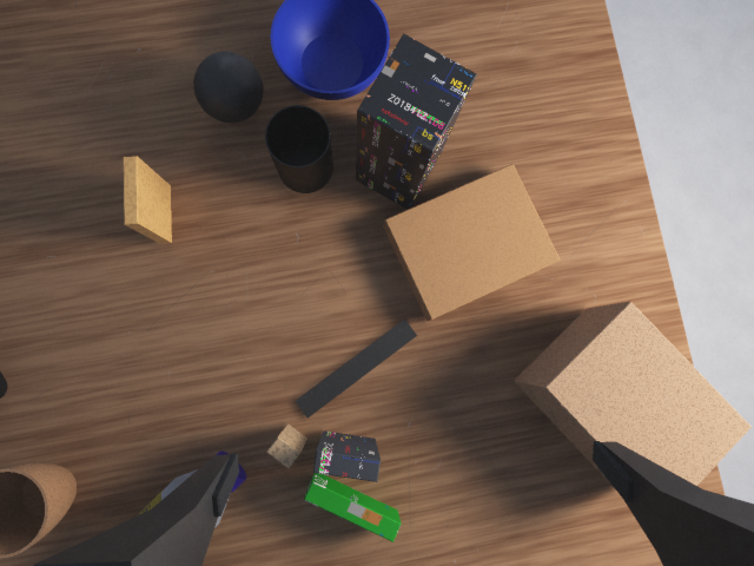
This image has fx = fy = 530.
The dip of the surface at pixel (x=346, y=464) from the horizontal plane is 0°.
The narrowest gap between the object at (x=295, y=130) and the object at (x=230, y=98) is 3 cm.
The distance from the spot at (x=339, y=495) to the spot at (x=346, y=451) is 5 cm.
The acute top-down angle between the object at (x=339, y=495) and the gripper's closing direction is 27°.
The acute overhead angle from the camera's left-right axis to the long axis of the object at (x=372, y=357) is 37°.
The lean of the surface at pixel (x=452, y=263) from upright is 90°.
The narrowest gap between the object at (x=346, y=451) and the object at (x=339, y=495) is 2 cm.
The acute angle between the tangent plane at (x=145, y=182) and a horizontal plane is 90°.
